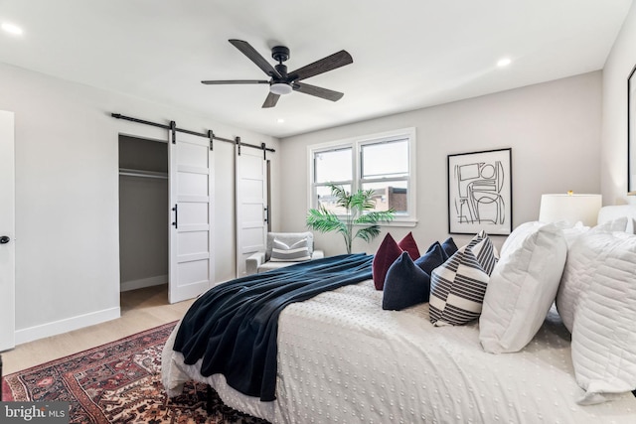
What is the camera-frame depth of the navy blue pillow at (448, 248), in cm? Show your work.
Opposite edges: (445, 239), (453, 254)
Actual size across the line of sight ≈ 10.6 cm
Apparent size = √((453 − 445)² + (254 − 239)²) = 17 px
Focal length ≈ 320 px
Distance from the camera = focal length × actual size ÷ apparent size = 320 × 10.6 ÷ 17 = 199.5 cm
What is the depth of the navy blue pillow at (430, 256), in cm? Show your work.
Opposite edges: (420, 269), (443, 247)
Actual size across the line of sight ≈ 17.8 cm
Apparent size = √((443 − 420)² + (269 − 247)²) = 32 px
Distance from the camera = focal length × actual size ÷ apparent size = 320 × 17.8 ÷ 32 = 178.0 cm
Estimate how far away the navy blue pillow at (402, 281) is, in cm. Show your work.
Opposite edges: (403, 252), (403, 309)
Actual size across the line of sight ≈ 28.7 cm
Apparent size = 309 − 252 = 57 px
Distance from the camera = focal length × actual size ÷ apparent size = 320 × 28.7 ÷ 57 = 161.1 cm
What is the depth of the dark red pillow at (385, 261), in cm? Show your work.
Opposite edges: (397, 242), (374, 286)
Actual size across the line of sight ≈ 30.1 cm
Apparent size = √((397 − 374)² + (286 − 242)²) = 50 px
Distance from the camera = focal length × actual size ÷ apparent size = 320 × 30.1 ÷ 50 = 192.6 cm
